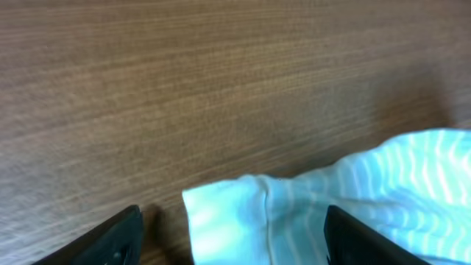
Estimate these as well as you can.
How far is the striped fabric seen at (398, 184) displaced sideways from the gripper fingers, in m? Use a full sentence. To line the gripper up with the striped fabric seen at (398, 184), it needs to move 0.094 metres right.
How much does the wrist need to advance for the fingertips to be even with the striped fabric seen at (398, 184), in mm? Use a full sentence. The remaining forward travel before the fingers are even with the striped fabric seen at (398, 184) is 39 millimetres.
